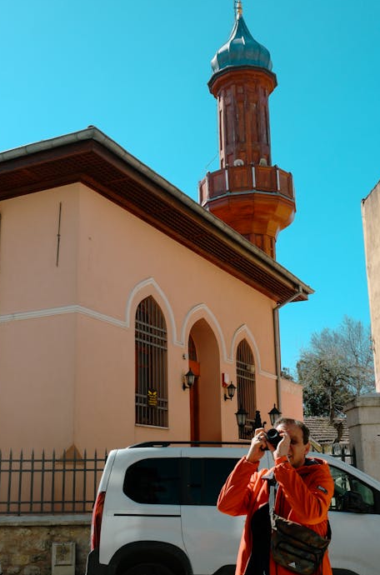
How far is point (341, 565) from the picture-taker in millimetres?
6587

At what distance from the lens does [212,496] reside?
6884 millimetres

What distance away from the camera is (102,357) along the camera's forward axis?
1131 centimetres

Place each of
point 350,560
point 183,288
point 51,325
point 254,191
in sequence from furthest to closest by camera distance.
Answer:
point 254,191 > point 183,288 > point 51,325 > point 350,560

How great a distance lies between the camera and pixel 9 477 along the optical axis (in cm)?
923

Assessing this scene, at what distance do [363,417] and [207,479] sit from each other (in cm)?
311

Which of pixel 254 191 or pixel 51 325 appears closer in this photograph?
pixel 51 325

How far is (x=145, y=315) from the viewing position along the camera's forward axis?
13.0 m

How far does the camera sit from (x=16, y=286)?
37.7 feet

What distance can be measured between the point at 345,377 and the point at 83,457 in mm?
31882

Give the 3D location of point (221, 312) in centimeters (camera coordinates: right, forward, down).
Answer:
(69, 1588, 56)

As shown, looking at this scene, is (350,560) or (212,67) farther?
(212,67)

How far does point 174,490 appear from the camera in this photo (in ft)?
22.6

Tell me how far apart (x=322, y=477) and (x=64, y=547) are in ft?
20.8

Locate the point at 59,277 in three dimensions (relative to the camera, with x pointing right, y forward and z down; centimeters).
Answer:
(-203, 1114, -16)

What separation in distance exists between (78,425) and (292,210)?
12.4 m

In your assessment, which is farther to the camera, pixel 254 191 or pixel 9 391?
pixel 254 191

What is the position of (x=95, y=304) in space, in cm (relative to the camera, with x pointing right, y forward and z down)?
(-149, 1131, 27)

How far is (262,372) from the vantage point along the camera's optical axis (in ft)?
58.0

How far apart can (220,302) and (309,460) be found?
486 inches

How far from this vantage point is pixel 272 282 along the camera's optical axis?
17940 millimetres

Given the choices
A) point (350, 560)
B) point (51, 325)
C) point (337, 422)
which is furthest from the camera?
point (337, 422)

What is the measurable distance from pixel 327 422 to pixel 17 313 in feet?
94.3
